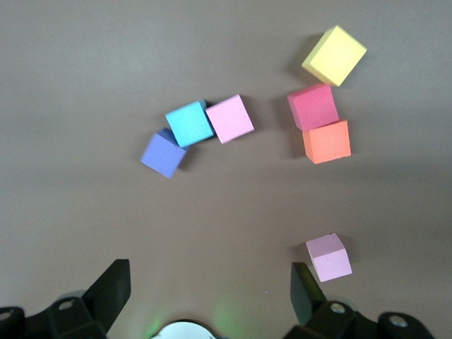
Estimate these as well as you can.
What's the z-distance of the pink block near (327,250) from the camera? Answer in a sentence.

The pink block near (327,250) appears at a camera distance of 20.7 inches.

What is the separation between the fingertips and the pink cube near (231,123)? Answer in a sentence.

From the end effector fingertips to the pink cube near (231,123) it is 12.4 inches.

Do we move right or left to line up with the pink block near (327,250)? Answer in a sentence.

The lateral correction needed for the pink block near (327,250) is to the right.

how far left-right is the light blue block near (188,121) relative to the hand
Answer in a sentence.

The side offset from the fingertips to the light blue block near (188,121) works out to 2.2 inches to the left.

Need depth of the light blue block near (188,121) from the camera. Answer in a sentence.

From the look of it, the light blue block near (188,121) is 17.7 inches from the camera.

